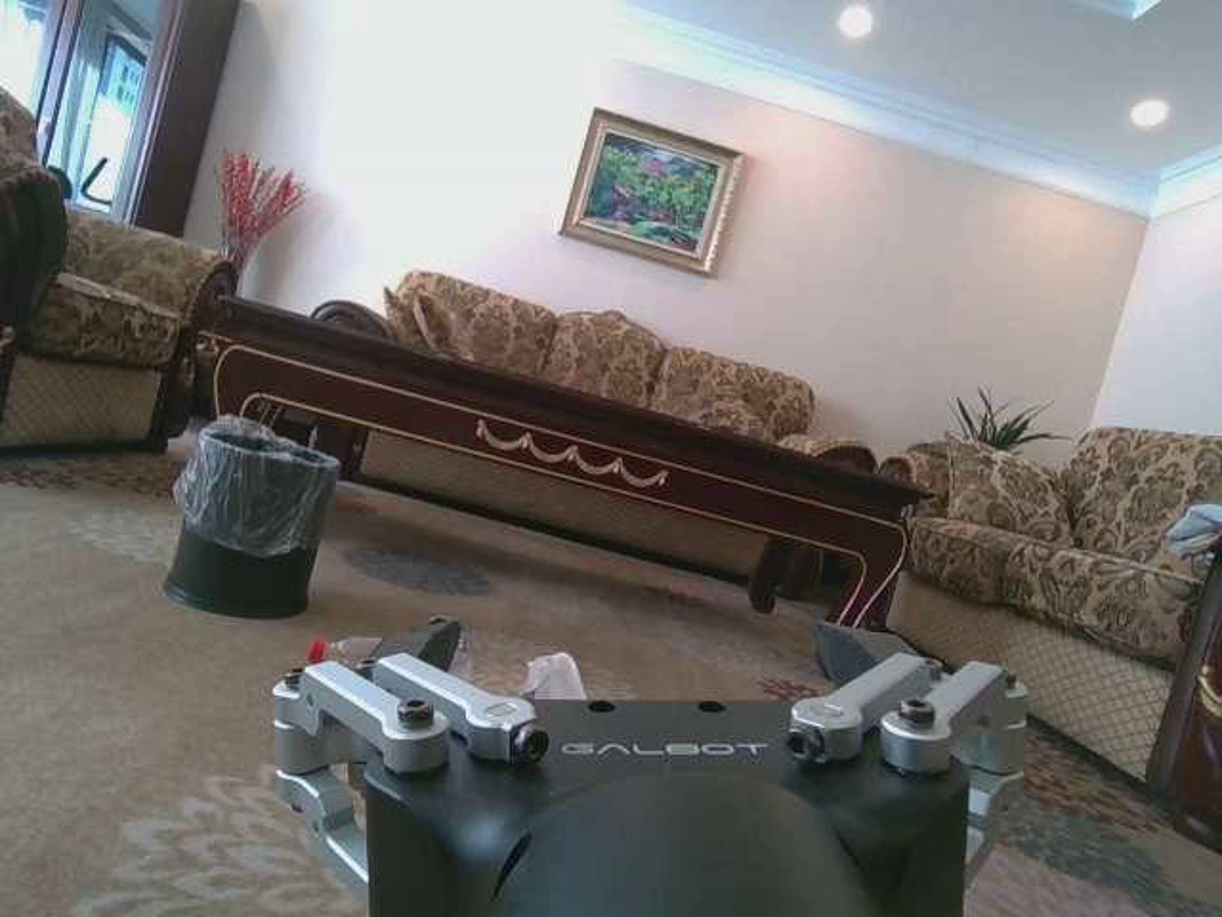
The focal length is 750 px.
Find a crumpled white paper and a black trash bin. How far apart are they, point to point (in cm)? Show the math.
Crumpled white paper: at (556, 677), depth ≈ 113.8 cm
Black trash bin: at (251, 518), depth ≈ 114.6 cm
Difference in the image plane ≈ 52.8 cm
Depth difference = 114.6 − 113.8 = 0.8 cm
Distance = √(difference in the image plane² + depth difference²) = √(52.8² + 0.8²) = 52.8 cm
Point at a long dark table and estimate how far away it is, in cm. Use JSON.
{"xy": [575, 409], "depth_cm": 170.2}
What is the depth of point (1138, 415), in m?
3.56
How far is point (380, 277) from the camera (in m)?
3.69
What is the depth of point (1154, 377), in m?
3.59
